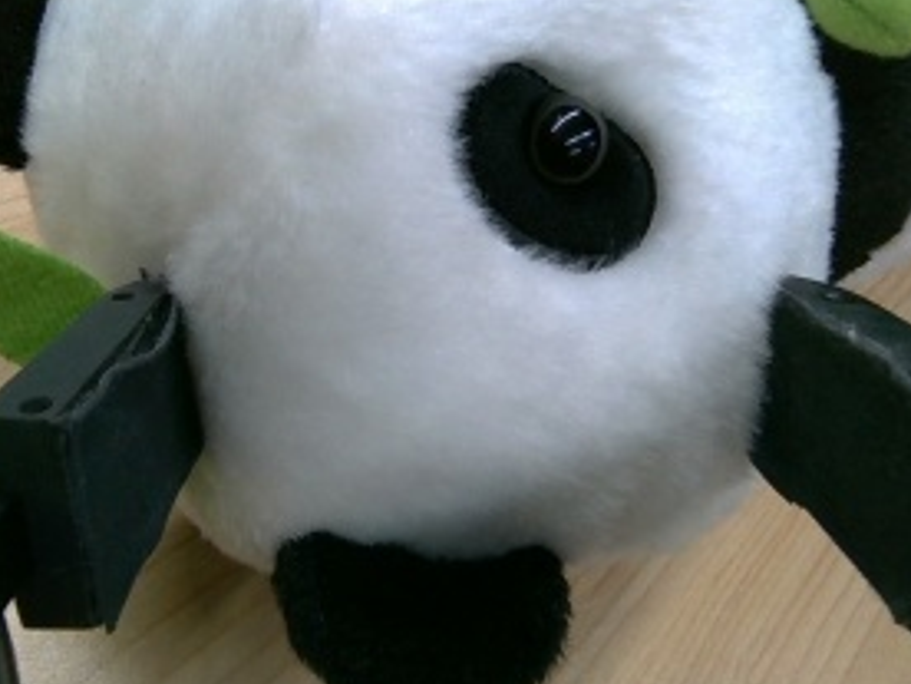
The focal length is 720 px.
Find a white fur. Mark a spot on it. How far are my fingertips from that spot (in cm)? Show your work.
Where the fingertips would meet: pixel (460, 317), depth ≈ 11.2 cm
White fur: pixel (476, 401), depth ≈ 7.7 cm
Ahead = object depth - fingertip depth = 7.7 - 11.2 = -3.5 cm
Right of the fingertips ≈ -0.1 cm
Down from the fingertips ≈ 0.8 cm
Total distance = √(ahead² + right² + down²) = √((-3.5)² + (-0.1)² + 0.8²) = 3.6 cm
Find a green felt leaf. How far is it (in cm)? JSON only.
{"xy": [14, 289], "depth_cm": 11.1}
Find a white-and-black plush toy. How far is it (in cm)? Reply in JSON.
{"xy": [476, 143], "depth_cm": 7.5}
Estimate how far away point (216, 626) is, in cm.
12.7
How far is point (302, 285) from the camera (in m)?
0.079
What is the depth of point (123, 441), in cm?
7.2
